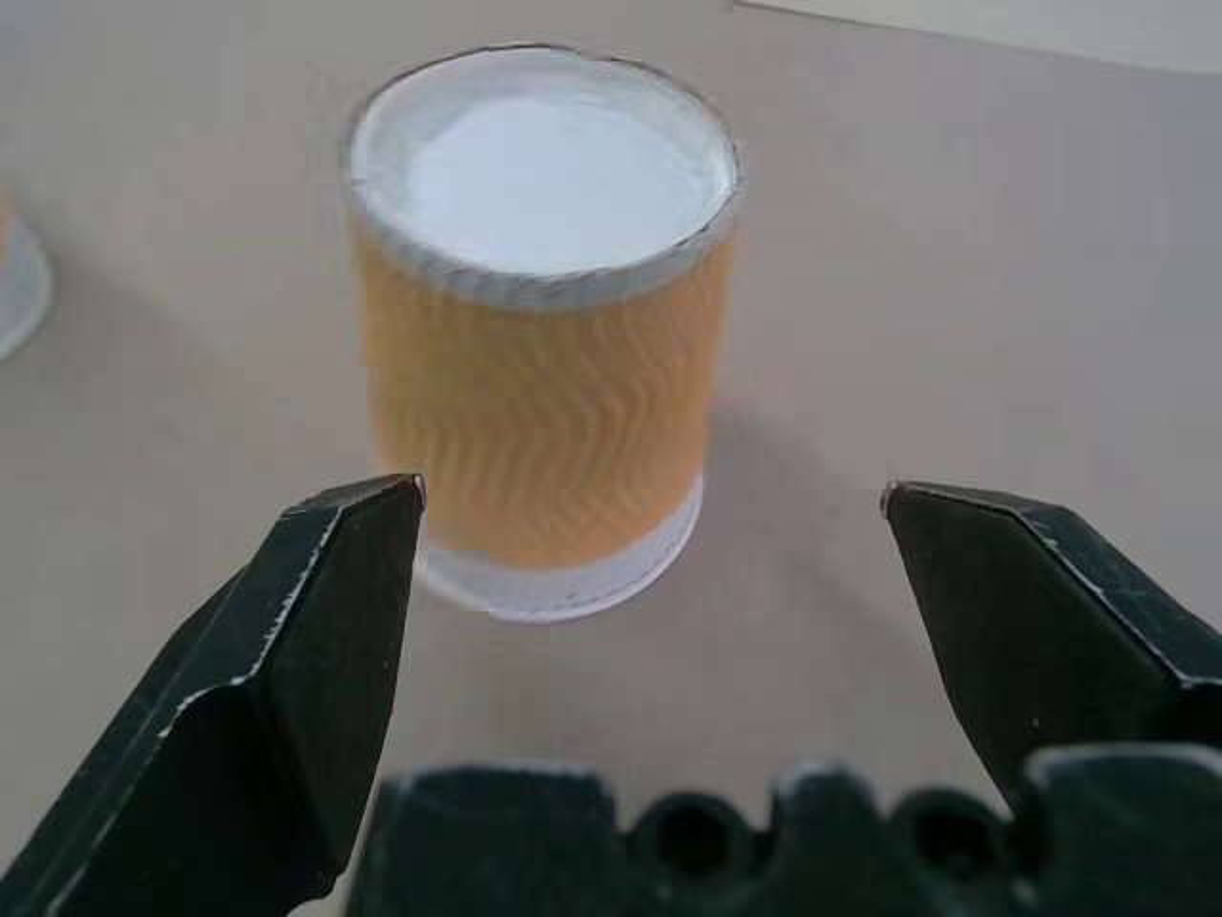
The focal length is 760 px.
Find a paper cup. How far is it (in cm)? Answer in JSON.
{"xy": [545, 191], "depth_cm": 11.2}
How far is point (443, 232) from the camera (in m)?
0.104
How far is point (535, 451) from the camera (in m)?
0.124
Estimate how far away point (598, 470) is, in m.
0.133
